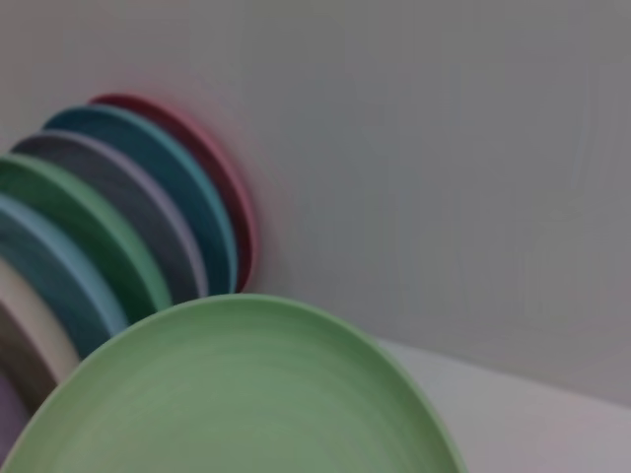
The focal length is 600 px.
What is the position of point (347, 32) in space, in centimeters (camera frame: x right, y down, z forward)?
(1.5, -12.3, 35.7)

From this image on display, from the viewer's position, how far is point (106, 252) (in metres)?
0.35

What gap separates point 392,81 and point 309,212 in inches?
4.79

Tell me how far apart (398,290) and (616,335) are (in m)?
0.14

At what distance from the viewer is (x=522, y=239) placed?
37.7cm

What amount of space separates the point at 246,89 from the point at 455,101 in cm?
14.3

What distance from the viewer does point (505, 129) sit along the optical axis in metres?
0.35

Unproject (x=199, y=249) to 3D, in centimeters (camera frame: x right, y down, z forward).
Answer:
(-8.4, 0.8, 41.0)

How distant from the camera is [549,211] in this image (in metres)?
0.36

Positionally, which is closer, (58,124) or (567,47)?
(567,47)

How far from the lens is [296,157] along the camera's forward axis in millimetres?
419

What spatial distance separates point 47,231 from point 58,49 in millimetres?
198

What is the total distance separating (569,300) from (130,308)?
0.27 metres

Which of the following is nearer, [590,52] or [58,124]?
[590,52]

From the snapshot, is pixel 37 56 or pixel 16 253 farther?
pixel 37 56

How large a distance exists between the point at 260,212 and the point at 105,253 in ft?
0.46

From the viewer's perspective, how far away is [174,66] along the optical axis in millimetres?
423

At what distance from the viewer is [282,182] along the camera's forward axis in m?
0.44

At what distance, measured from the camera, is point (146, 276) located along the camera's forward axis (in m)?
0.36

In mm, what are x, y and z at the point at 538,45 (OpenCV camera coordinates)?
(114, -101, 316)

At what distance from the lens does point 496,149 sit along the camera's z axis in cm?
35.5
